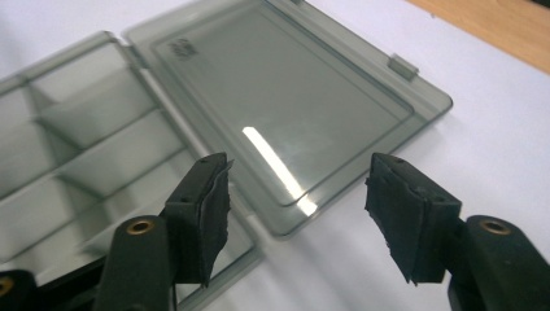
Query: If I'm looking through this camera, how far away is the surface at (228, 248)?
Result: Its depth is about 16.0 centimetres.
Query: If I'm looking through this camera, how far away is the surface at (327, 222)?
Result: Its depth is about 16.4 centimetres.
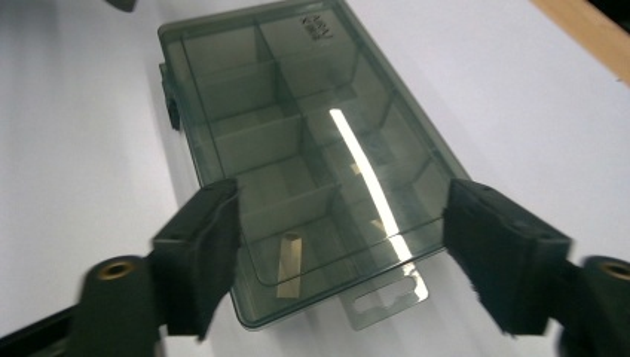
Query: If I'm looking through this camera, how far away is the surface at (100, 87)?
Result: Its depth is about 24.0 centimetres.
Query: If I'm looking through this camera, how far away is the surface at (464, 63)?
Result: Its depth is about 28.0 centimetres.
